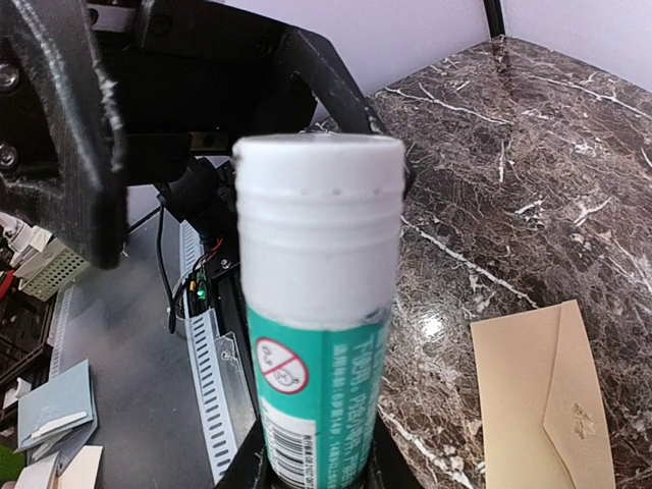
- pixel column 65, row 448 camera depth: 37.6 cm.
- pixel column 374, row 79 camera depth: 68.8 cm.
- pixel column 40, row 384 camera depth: 50.9 cm.
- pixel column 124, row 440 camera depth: 36.0 cm.
